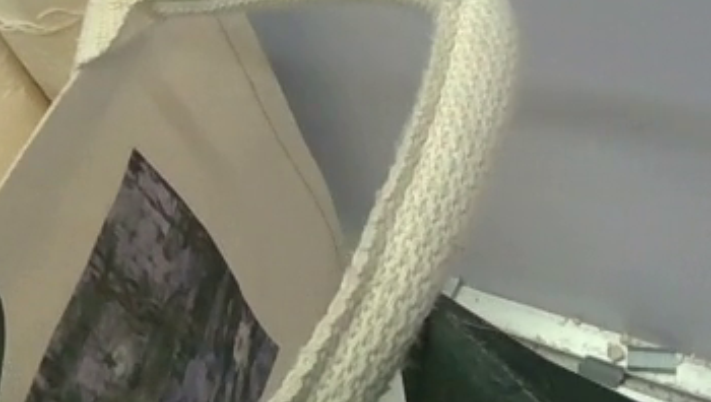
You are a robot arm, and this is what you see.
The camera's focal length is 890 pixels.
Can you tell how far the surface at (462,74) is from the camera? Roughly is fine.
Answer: About 6 in.
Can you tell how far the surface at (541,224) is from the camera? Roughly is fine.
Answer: About 19 in.
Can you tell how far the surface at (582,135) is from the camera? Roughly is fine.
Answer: About 16 in.
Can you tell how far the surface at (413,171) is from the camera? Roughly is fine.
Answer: About 5 in.
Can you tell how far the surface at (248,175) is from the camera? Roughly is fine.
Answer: About 15 in.
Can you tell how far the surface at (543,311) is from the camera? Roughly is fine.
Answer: About 22 in.
